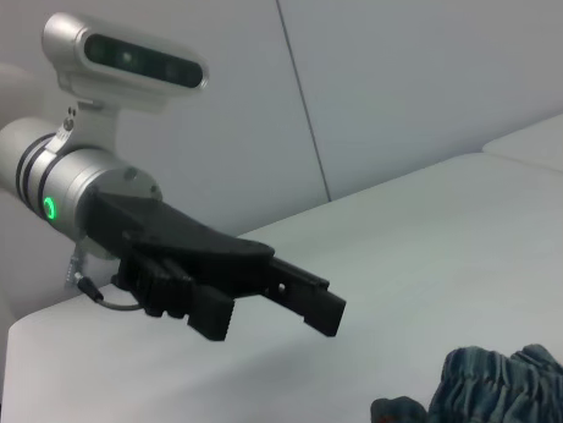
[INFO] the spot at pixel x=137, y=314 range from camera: 74.7cm
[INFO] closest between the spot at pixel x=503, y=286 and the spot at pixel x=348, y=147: The spot at pixel x=503, y=286
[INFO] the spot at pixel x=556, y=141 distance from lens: 87.7cm
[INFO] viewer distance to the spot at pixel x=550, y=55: 94.3cm
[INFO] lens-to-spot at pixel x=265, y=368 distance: 57.6cm
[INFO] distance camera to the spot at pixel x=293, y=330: 62.1cm
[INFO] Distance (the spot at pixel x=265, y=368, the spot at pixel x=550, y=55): 60.1cm
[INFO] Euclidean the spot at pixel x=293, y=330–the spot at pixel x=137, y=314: 20.0cm
